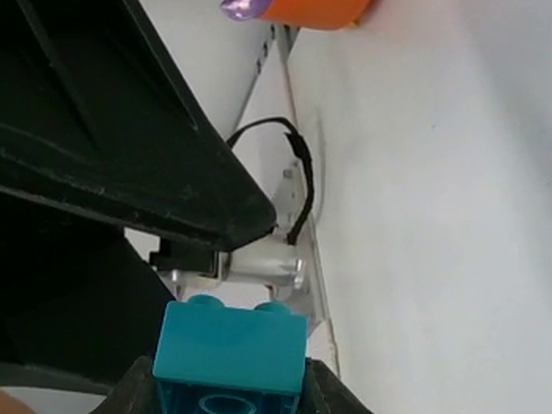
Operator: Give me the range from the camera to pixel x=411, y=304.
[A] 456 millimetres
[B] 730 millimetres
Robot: [A]
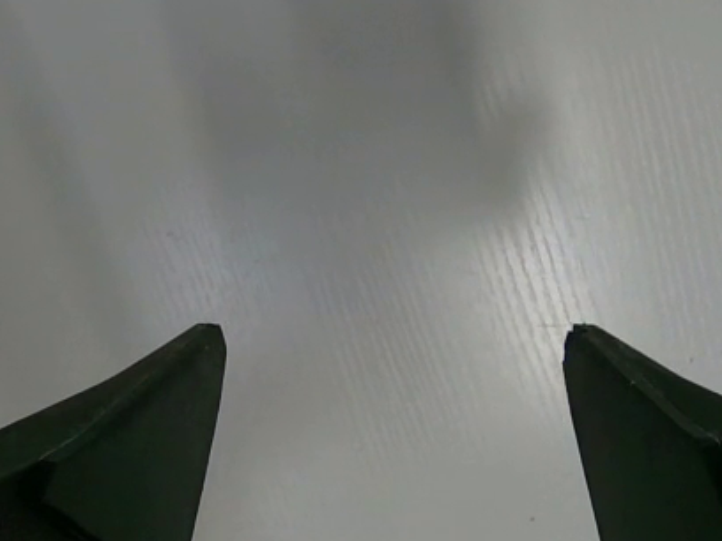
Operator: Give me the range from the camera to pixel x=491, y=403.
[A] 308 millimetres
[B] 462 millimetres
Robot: [A]
